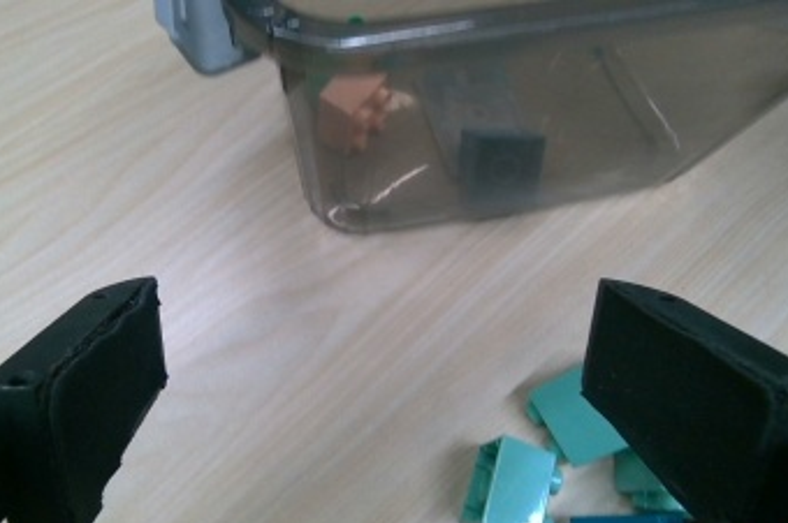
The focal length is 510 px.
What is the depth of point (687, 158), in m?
0.22
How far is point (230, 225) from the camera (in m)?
0.25
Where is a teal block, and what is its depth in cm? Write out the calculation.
Pixel: (515, 482)
Edges: (472, 476), (545, 500)
Size in pixels = sqrt((545 - 472)^2 + (500 - 476)^2) = 77 px
Physical size: about 2.5 cm
Depth = focal length * physical size / size in pixels = 510 * 2.5 / 77 = 16.6 cm
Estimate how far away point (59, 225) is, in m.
0.25
